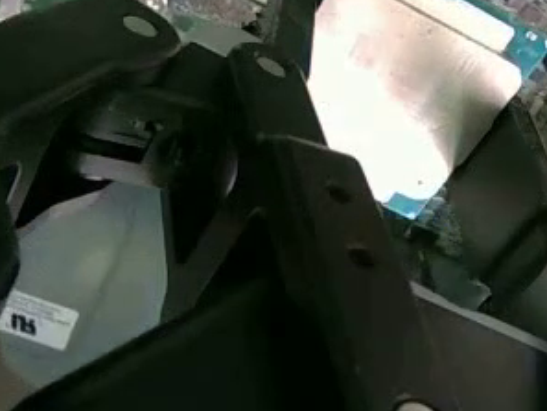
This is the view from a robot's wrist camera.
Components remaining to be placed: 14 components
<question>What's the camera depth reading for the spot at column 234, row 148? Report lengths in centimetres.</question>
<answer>10.3 cm.</answer>
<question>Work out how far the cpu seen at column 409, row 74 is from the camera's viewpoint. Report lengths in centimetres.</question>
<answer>14.6 cm.</answer>
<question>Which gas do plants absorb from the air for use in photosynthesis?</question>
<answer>Carbon dioxide</answer>
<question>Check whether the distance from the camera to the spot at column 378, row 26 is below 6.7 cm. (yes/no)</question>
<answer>No.</answer>
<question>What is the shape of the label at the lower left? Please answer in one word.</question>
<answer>Rectangular</answer>
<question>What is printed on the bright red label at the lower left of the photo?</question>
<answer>The label is white, not red.</answer>
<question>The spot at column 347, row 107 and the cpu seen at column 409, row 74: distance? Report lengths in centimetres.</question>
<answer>1.5 cm.</answer>
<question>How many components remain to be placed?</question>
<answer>There are 14 components remaining to be placed.</answer>
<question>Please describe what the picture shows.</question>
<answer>The picture shows the dark linkages of a gripper in the foreground, with a shiny metal-topped component with blue-green edges and what appear to be circuit boards behind it.</answer>
